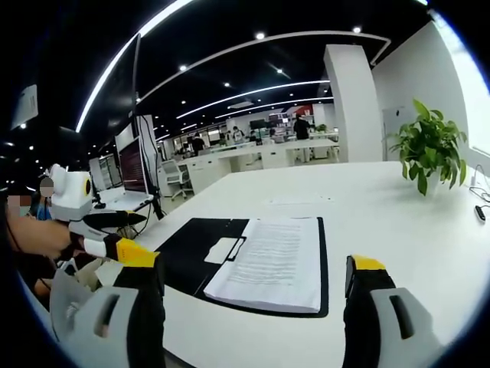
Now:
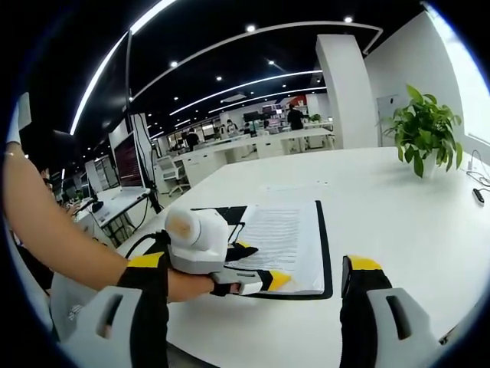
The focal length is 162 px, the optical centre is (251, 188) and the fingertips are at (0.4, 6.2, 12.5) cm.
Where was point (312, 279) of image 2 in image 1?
[309, 297]
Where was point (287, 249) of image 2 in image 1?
[287, 266]
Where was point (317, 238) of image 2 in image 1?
[317, 256]
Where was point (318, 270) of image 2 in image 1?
[316, 288]
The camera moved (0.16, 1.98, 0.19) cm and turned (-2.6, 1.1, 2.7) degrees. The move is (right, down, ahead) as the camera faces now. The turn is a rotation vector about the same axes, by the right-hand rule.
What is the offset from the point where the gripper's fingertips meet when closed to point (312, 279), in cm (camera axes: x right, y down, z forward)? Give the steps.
In image 1: (309, 297)
Lens distortion: too large to triangulate
Depth by eye ≈ 21.5 cm
Right of the camera ≈ 9.7 cm
Down from the camera ≈ 14.6 cm
From the fingertips = (right, down, depth) - fingertips = (9.7, 14.6, 21.5) - (0.4, 6.2, 12.5) = (9.3, 8.4, 9.0) cm
If I closed now, would that point be between the fingertips? no
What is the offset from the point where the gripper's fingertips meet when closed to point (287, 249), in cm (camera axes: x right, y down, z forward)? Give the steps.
In image 1: (287, 266)
Lens distortion: small
Corrected for the turn = (287, 266) rotated by (2.6, -1.1, -2.7) degrees = (286, 255)
Parallax in y = 255 - 249 = 6 px, too small to triangulate
Depth by eye ≈ 30.0 cm
Right of the camera ≈ 7.1 cm
Down from the camera ≈ 12.2 cm
From the fingertips = (right, down, depth) - fingertips = (7.1, 12.2, 30.0) - (0.4, 6.2, 12.5) = (6.7, 6.0, 17.5) cm
If I closed now, would that point be between the fingertips? no
